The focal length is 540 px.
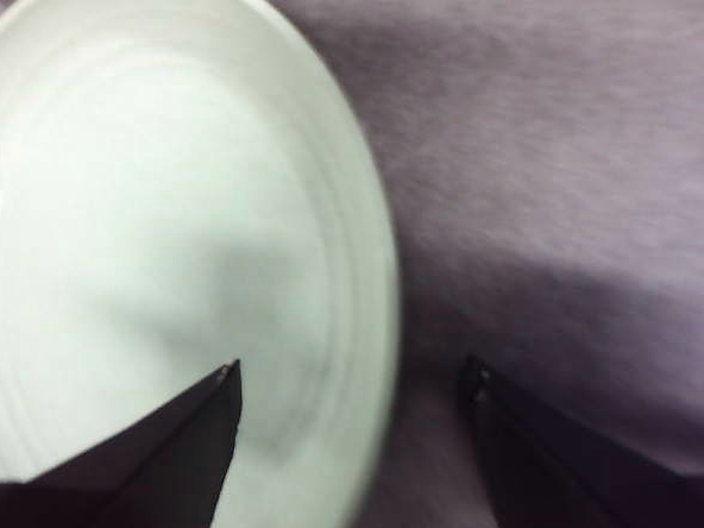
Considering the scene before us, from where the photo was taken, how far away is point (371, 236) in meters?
0.137

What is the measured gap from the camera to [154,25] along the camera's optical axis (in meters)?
0.167

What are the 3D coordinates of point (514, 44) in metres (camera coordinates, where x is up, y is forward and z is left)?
(0.053, 0.132, -0.039)

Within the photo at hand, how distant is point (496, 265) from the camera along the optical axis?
13.4 cm

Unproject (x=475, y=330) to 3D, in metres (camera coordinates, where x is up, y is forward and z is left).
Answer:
(-0.017, 0.135, -0.031)

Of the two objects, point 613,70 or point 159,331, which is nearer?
point 613,70

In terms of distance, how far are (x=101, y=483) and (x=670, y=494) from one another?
7.4cm

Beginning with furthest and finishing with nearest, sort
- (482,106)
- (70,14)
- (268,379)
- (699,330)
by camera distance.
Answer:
(70,14) → (268,379) → (482,106) → (699,330)

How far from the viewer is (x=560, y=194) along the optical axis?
0.128 m

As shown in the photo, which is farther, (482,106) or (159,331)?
(159,331)

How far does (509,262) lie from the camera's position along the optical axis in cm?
13.2

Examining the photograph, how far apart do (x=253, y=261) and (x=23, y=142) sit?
114 millimetres

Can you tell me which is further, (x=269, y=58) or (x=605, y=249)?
(x=269, y=58)

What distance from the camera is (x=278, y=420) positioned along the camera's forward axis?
155 millimetres

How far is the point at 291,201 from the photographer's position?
0.493 ft

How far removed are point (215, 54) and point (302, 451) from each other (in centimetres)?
11.7

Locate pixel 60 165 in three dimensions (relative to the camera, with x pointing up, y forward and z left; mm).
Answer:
(35, 196, 105)

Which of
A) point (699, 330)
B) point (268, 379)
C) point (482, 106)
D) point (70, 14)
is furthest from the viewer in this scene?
point (70, 14)

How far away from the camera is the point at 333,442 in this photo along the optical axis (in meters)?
0.146

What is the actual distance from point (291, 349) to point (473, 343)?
0.167ft

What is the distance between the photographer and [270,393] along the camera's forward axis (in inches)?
6.17

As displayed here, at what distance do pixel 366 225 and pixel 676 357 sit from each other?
7.5 centimetres

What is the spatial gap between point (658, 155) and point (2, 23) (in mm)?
207
